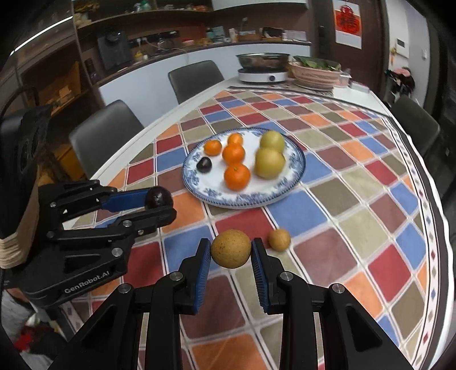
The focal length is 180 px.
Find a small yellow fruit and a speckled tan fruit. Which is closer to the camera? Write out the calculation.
Small yellow fruit: at (279, 238), depth: about 18.7 cm
Speckled tan fruit: at (230, 248), depth: about 10.2 cm
Compare the depths: 10.2 < 18.7
Closer to the camera: speckled tan fruit
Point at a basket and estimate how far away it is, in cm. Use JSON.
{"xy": [319, 78], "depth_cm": 52.2}
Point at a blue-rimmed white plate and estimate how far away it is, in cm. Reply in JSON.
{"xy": [208, 188], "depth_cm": 27.1}
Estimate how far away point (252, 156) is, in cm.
31.8
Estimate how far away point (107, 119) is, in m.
0.658
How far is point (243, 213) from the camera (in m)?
0.243
